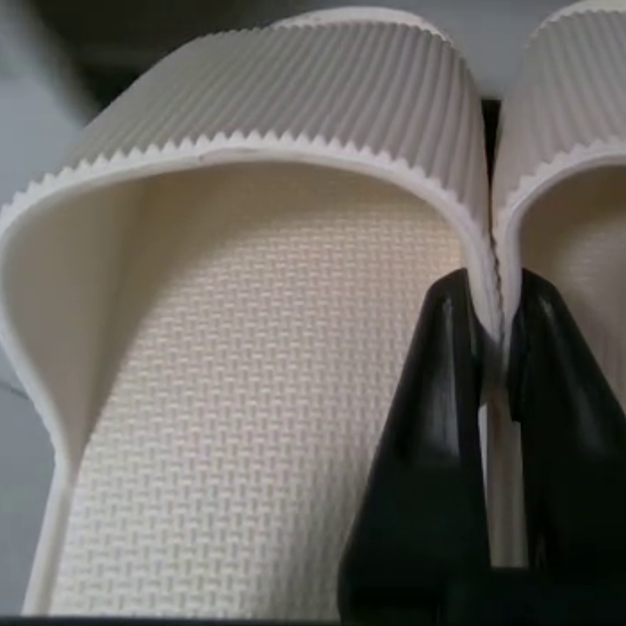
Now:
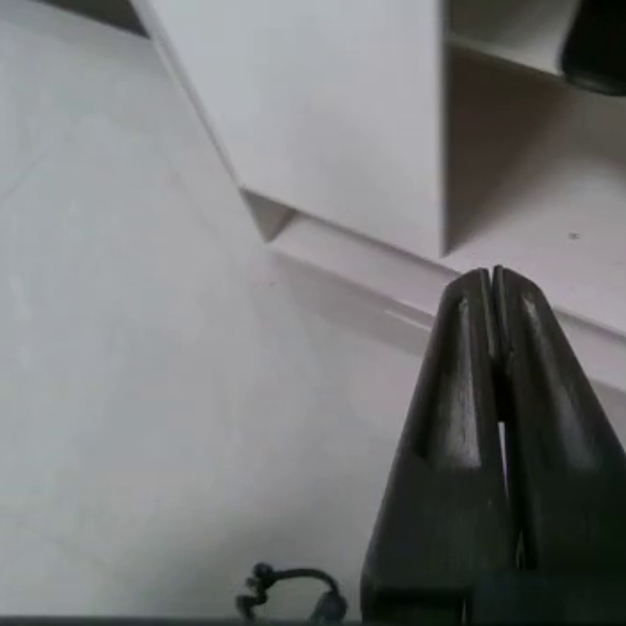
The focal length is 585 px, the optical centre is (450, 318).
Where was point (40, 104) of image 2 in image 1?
out of view
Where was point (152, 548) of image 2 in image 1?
out of view
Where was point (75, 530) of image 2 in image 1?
out of view
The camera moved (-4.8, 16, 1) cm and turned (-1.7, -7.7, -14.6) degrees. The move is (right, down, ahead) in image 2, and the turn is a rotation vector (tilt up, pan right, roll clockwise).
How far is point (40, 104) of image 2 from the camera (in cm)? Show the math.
In image 1: out of view, so can't triangulate
Estimated depth ≈ 97.3 cm
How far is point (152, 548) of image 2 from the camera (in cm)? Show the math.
In image 1: out of view, so can't triangulate
Estimated depth ≈ 68.0 cm
